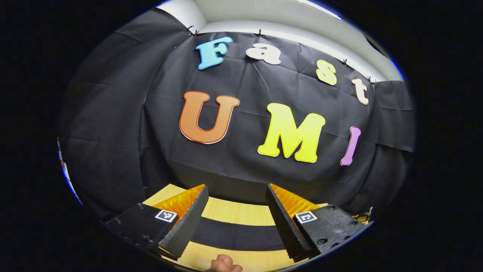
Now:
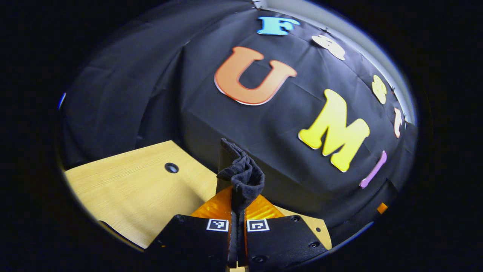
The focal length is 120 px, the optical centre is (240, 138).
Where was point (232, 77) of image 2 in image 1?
[192, 124]
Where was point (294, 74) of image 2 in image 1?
[238, 102]
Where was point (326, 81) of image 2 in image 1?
[267, 96]
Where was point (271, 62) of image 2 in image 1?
[217, 98]
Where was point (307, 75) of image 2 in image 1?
[249, 97]
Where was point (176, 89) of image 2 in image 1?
[156, 144]
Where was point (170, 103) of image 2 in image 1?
[156, 156]
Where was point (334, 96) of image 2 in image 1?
[276, 108]
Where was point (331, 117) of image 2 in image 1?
[280, 126]
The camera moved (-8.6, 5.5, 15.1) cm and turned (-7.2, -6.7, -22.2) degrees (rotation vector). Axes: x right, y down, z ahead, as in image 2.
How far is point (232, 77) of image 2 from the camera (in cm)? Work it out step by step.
Same point in image 1: (192, 124)
Lens distortion: too large to triangulate
Estimated depth ≈ 43.6 cm
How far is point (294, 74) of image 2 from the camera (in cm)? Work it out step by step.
Same point in image 1: (238, 102)
Lens distortion: too large to triangulate
Estimated depth ≈ 39.2 cm
